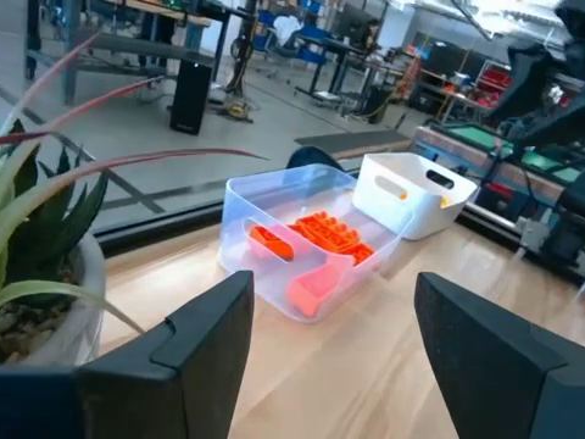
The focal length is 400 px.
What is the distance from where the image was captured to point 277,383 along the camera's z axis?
27.4 cm

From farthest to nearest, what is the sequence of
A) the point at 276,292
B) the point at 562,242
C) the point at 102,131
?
1. the point at 102,131
2. the point at 562,242
3. the point at 276,292

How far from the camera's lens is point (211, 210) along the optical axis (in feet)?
1.445

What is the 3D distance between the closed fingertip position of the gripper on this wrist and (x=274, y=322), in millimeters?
230

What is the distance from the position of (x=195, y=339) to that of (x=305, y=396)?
0.754 ft

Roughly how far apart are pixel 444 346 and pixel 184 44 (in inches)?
147.18

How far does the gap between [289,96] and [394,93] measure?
139.2 cm

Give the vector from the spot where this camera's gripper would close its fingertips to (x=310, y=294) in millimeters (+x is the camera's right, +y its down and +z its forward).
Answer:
(1, 43, 223)

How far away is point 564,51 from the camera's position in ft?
1.251

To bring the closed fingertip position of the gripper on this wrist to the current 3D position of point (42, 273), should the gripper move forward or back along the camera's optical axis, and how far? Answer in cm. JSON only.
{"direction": "forward", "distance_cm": 3.6}

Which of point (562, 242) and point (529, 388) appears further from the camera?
point (562, 242)

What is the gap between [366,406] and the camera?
28.0cm

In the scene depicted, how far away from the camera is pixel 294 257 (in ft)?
1.060

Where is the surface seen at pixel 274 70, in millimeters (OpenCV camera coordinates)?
(-236, -2033, 5399)

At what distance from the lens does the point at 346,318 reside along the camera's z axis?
1.188 ft

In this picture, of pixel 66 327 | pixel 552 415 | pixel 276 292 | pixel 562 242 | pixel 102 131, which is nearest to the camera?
pixel 552 415

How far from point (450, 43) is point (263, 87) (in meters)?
2.329

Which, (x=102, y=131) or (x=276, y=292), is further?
(x=102, y=131)

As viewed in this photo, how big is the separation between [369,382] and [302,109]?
524.0 cm

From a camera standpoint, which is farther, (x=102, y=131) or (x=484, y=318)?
(x=102, y=131)

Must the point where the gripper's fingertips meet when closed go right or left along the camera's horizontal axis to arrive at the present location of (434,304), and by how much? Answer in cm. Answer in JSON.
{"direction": "right", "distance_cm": 2.0}

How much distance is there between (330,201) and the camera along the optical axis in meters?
0.549

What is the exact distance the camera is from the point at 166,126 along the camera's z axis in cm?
341.7

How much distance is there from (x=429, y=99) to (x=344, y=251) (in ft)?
15.523

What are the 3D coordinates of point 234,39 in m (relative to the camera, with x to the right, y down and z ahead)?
(-0.629, -1.963, 4.338)

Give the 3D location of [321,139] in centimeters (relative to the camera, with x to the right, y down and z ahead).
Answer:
(31.9, -88.0, 436.4)

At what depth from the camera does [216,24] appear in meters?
3.739
